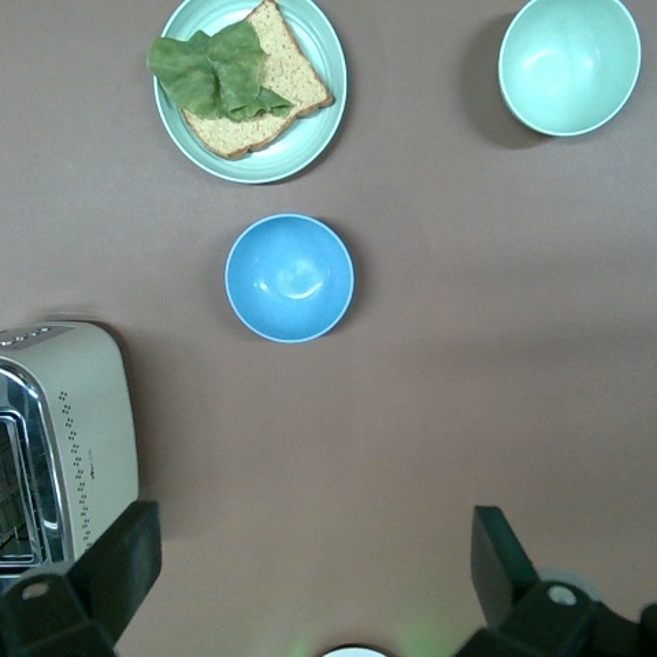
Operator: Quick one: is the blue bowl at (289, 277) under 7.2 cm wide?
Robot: no
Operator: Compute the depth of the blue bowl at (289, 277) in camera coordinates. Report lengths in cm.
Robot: 60.0 cm
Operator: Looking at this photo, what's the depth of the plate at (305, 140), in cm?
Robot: 57.0 cm
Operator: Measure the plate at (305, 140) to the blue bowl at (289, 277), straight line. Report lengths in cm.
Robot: 14.9 cm
